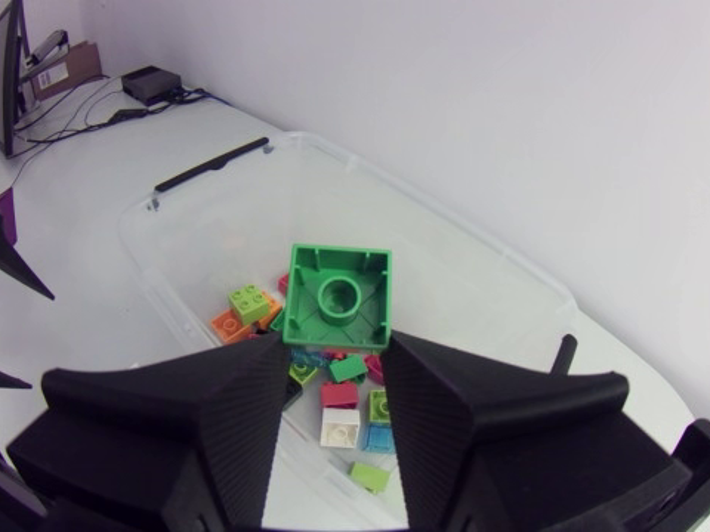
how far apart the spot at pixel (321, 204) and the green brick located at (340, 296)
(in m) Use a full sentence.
As the crow flies, the spot at pixel (321, 204) to the green brick located at (340, 296) is 0.210 metres.
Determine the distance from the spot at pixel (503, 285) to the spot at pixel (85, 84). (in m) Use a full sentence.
Taking depth into account, the spot at pixel (503, 285) and the spot at pixel (85, 84) are 1.488 metres apart.
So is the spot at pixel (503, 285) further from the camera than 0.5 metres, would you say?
no
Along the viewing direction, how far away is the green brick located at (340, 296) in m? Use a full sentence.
The camera sees the green brick located at (340, 296) at a depth of 0.107 metres.
